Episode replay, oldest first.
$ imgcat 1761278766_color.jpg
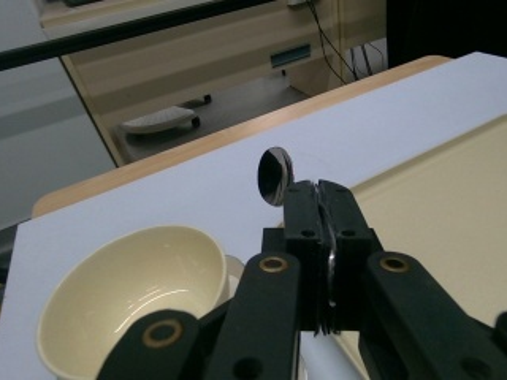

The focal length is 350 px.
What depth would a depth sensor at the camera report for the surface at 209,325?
About 7 centimeters.

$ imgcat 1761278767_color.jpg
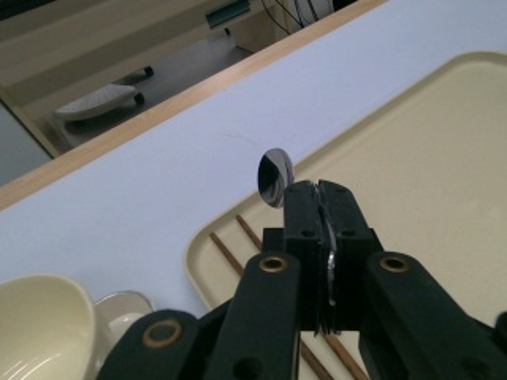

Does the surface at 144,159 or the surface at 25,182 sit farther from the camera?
The surface at 25,182.

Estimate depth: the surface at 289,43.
About 57 centimeters.

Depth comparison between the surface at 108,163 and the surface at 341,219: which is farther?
The surface at 108,163.

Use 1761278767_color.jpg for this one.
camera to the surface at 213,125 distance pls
About 40 centimeters.

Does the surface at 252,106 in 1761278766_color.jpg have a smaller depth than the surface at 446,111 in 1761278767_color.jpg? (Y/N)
N.

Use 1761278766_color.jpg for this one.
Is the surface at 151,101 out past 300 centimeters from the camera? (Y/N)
N.

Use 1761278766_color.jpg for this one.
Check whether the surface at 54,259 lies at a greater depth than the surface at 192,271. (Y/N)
Y.

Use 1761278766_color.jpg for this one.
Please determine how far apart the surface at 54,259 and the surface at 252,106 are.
About 180 centimeters.

